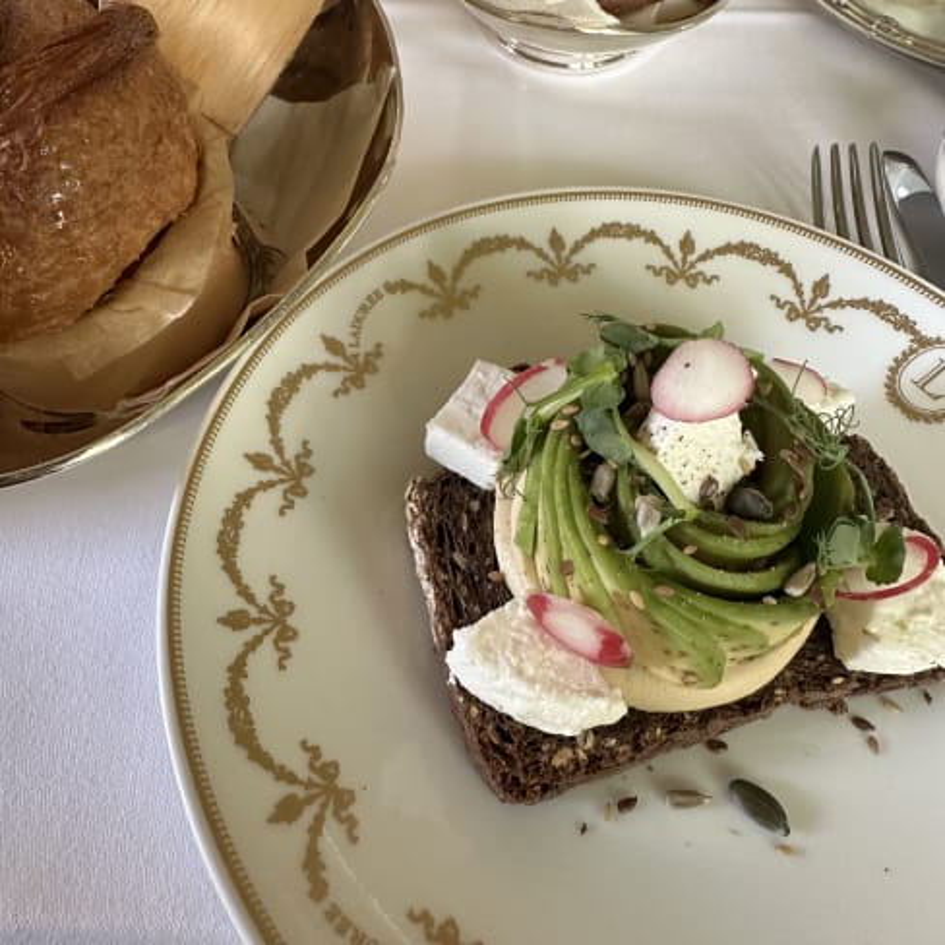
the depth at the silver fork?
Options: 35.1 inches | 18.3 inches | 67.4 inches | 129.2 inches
18.3 inches
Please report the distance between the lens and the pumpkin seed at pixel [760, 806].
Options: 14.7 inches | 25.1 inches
14.7 inches
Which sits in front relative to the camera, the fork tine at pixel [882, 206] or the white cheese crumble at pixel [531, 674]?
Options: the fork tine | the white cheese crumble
the white cheese crumble
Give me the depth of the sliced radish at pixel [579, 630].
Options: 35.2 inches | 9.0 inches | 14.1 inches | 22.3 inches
14.1 inches
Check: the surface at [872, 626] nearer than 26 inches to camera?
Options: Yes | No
Yes
